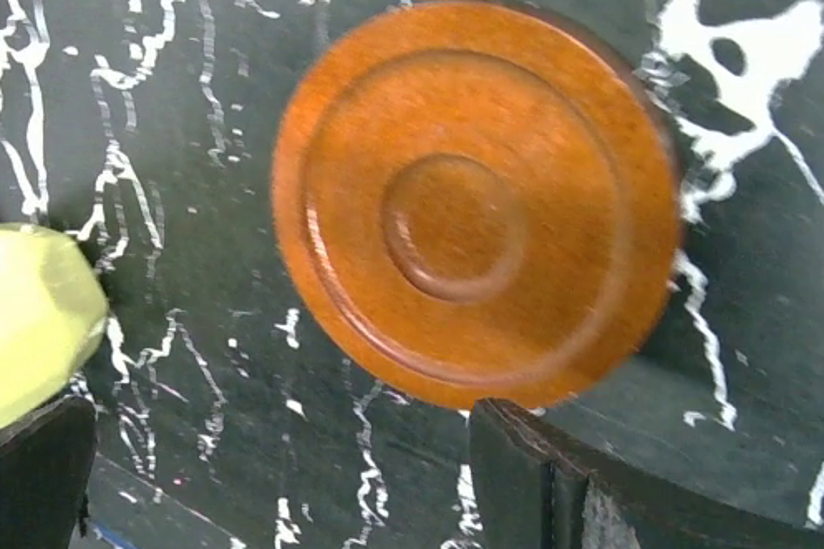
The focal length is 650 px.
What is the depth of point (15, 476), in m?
0.106
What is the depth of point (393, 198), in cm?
17.8
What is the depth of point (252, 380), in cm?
25.5
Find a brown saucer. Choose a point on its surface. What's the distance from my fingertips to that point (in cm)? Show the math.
Where the fingertips would meet: pixel (280, 408), depth ~ 14.9 cm
Brown saucer: pixel (475, 170), depth ~ 16.2 cm
Forward = object depth - fingertip depth = 16.2 - 14.9 = 1.3 cm
Right of the fingertips ~ 4.8 cm
Down from the fingertips ~ -5.8 cm
Distance = sqrt(forward**2 + right**2 + down**2) = sqrt(1.3**2 + 4.8**2 + (-5.8)**2) = 7.6 cm
